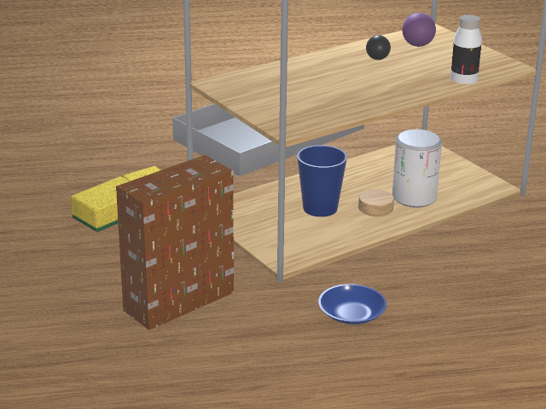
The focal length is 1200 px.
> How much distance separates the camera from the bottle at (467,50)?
About 182cm.
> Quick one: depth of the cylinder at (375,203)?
About 192cm.
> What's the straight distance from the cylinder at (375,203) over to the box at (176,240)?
About 43cm.
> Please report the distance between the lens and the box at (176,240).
About 162cm.
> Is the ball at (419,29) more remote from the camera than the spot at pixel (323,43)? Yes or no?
No.
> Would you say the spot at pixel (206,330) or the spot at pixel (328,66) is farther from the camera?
The spot at pixel (328,66).
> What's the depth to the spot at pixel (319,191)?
About 189cm.
